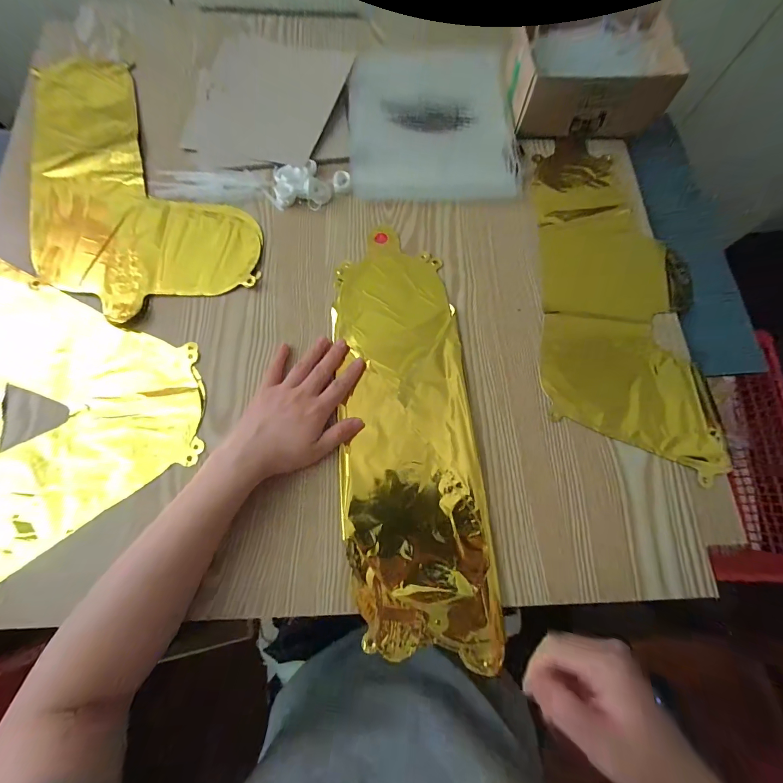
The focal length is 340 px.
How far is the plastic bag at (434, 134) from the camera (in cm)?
43.4
